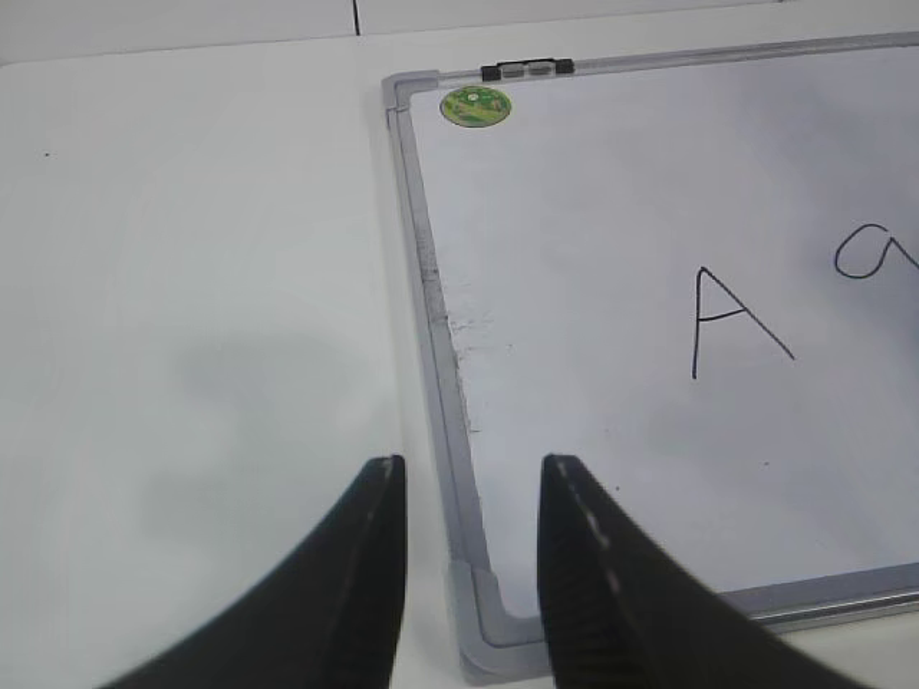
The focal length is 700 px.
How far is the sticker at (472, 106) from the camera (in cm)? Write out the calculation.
Physical size ≈ 5.3 cm
Endpoints: (441, 106), (510, 106)
Size in pixels = 510 - 441 = 69 px
Depth = focal length × physical size / size in pixels = 700 × 5.3 / 69 = 53.8 cm
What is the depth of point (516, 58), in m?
0.59
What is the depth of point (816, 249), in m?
0.44
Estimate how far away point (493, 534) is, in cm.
32.6
